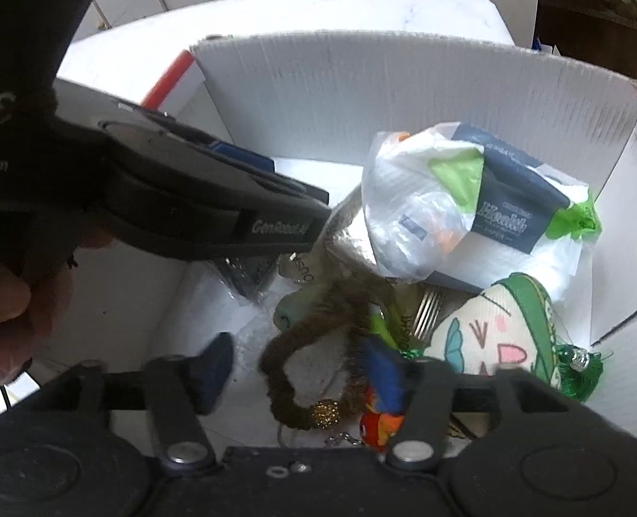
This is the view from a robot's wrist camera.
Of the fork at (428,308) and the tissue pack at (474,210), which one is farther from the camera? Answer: the fork
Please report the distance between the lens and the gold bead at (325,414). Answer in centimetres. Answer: 17.6cm
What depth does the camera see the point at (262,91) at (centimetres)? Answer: 23.5cm
